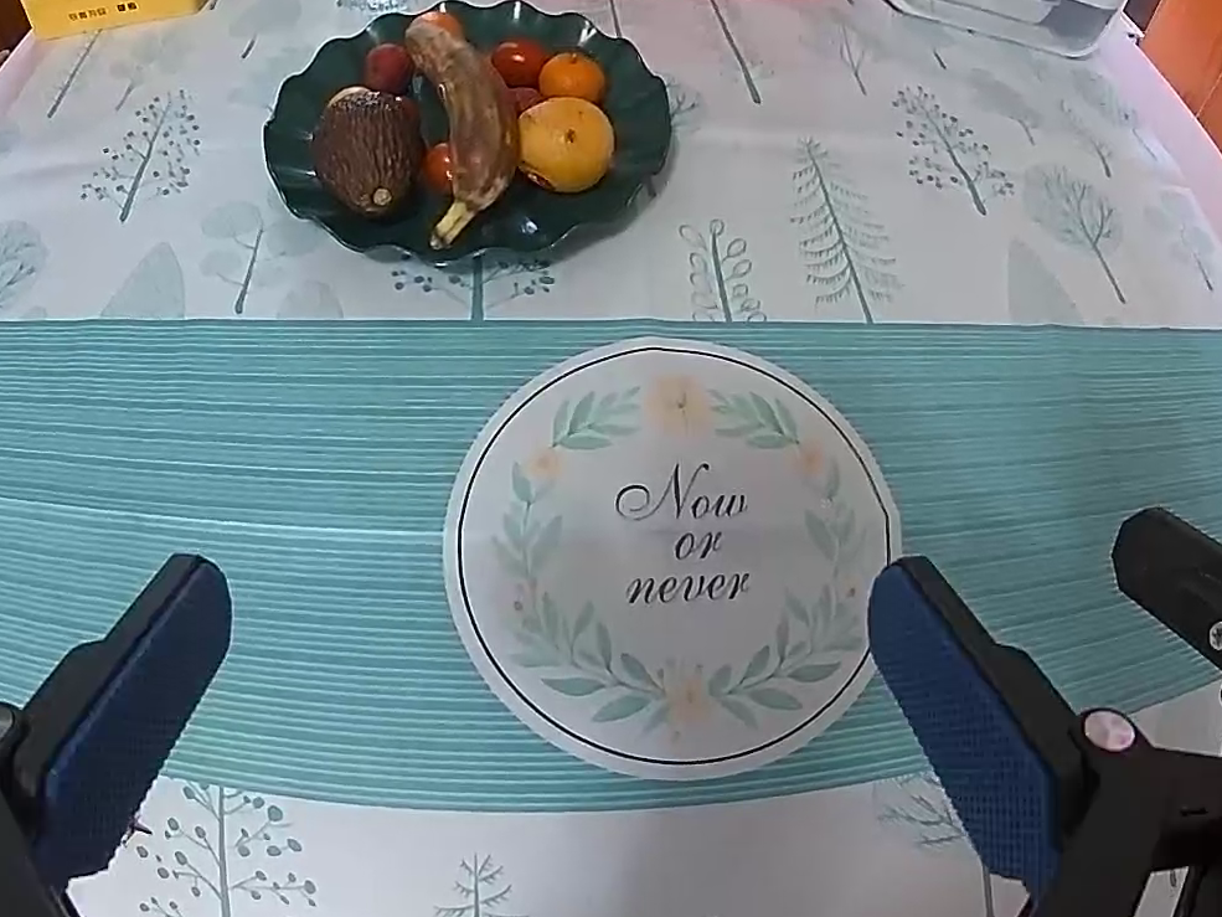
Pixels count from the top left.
Looking at the orange at (561, 135), how wide is it?
(1) 105 millimetres
(2) 50 millimetres
2
What distance is the banana from the camera at?
(1) 389 millimetres
(2) 200 millimetres
1
distance from the dark green plate at (534, 220) to the orange at (561, 135)?
(1) 83 millimetres
(2) 141 millimetres
(3) 29 millimetres
(4) 49 millimetres
4
